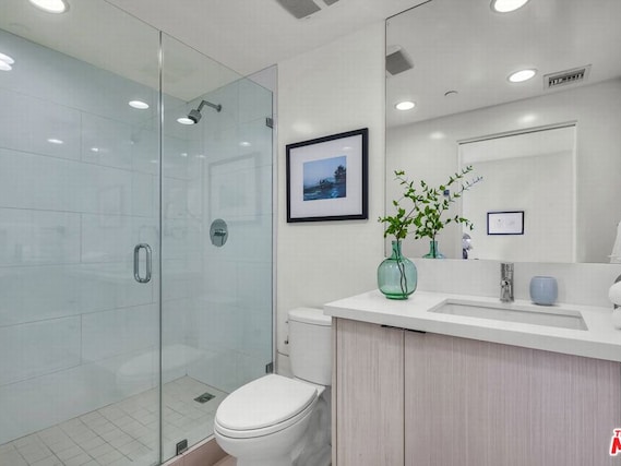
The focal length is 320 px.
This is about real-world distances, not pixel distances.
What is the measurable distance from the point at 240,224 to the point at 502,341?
66.1 inches

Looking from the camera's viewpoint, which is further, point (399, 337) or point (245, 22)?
point (245, 22)

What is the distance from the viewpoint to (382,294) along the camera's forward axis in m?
1.50

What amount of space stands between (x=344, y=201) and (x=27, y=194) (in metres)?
1.63

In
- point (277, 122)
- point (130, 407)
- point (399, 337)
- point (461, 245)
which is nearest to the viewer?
point (399, 337)

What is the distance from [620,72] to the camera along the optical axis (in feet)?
3.96

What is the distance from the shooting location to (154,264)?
1875 mm

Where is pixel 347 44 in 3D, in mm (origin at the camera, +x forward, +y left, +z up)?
(1846, -216, 1092)

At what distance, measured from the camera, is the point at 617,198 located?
1211 mm

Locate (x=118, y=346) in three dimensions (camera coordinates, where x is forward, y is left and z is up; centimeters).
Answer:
(191, 114, -68)

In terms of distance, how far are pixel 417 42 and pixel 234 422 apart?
1965mm

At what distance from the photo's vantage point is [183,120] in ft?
6.56

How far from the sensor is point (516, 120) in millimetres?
1417

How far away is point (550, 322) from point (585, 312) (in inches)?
4.8

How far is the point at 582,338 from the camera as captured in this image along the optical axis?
839 millimetres

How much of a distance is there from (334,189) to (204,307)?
1159mm

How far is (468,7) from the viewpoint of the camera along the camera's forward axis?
4.82ft

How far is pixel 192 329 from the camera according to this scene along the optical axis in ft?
6.75

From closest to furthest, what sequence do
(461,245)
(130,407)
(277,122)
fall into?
1. (461,245)
2. (130,407)
3. (277,122)

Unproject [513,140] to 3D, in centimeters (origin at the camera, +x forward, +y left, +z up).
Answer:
(142, -91, 42)

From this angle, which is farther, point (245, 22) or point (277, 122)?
point (277, 122)

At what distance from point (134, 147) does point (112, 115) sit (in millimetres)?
211

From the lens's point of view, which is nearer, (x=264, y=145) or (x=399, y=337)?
(x=399, y=337)
